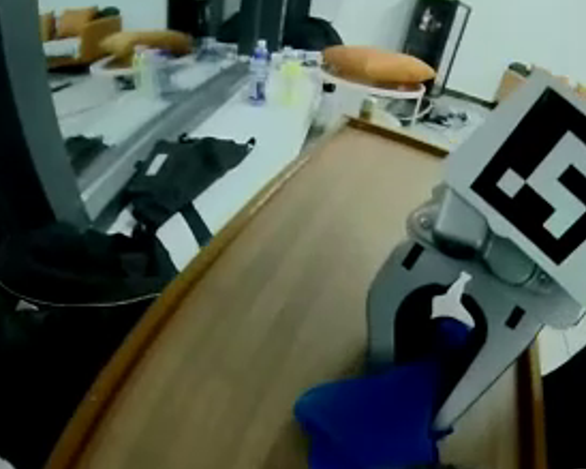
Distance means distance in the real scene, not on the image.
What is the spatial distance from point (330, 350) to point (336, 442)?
0.087 metres

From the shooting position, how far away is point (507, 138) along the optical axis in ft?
0.343

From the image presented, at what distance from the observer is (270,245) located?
30.2 centimetres

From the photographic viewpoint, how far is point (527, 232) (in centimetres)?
10.5

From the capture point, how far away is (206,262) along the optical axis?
273 millimetres

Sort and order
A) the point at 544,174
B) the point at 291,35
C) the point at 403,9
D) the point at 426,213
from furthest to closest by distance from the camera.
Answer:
1. the point at 403,9
2. the point at 291,35
3. the point at 426,213
4. the point at 544,174

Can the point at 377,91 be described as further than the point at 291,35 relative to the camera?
No

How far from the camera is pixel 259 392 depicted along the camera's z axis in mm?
200

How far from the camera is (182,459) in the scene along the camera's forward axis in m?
0.167

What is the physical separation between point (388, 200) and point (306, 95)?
59.07 inches

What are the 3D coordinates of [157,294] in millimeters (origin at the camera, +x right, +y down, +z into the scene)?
(-233, 93, 569)

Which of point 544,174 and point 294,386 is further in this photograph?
point 294,386

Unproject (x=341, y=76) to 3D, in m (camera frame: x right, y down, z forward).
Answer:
(0.210, -0.849, 1.721)

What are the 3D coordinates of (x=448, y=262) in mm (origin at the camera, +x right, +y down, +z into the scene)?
(78, 12, 152)

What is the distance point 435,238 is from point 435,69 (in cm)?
371.3

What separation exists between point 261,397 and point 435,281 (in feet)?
0.432

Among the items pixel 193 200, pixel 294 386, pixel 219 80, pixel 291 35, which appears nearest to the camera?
pixel 294 386

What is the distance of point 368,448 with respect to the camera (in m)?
0.133

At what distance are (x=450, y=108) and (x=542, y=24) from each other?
1530mm

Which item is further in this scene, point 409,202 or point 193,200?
point 193,200

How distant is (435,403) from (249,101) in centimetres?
145.2

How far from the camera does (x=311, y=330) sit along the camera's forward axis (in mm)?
237

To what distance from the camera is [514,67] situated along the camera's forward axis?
9.890 feet
